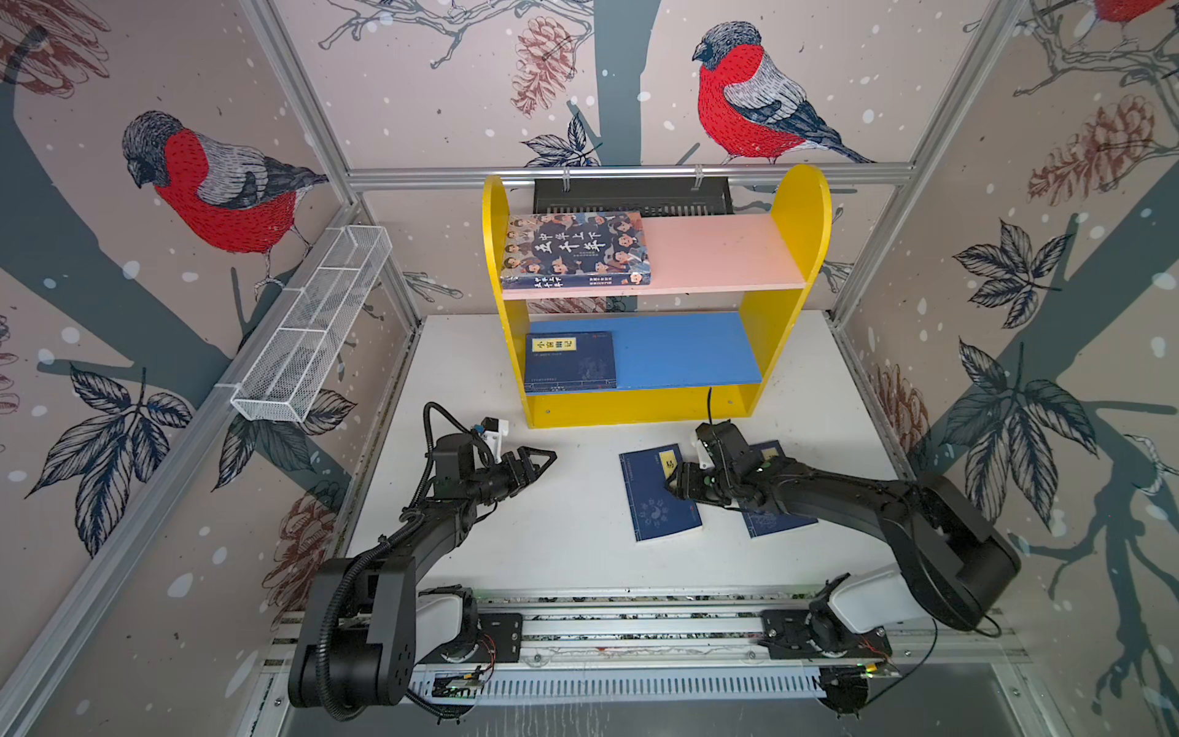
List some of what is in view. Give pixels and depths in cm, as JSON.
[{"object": "large illustrated colourful book", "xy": [544, 249], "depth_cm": 73.1}, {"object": "black vent panel", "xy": [712, 196], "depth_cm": 92.9}, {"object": "yellow pink blue shelf", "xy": [670, 367], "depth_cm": 92.3}]
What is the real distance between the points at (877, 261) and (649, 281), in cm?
72.8
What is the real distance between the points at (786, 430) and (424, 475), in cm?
75.7
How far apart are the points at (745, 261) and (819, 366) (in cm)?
49.9
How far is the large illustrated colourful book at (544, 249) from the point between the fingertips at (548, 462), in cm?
40.3
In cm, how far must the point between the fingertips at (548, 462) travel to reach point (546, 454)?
4.5
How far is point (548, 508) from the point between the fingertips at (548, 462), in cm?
10.0
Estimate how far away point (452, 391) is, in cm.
108.5
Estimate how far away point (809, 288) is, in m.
0.723
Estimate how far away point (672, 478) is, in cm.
86.4
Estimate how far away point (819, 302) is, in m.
1.207
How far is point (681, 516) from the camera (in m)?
0.845
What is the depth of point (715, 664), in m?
0.730
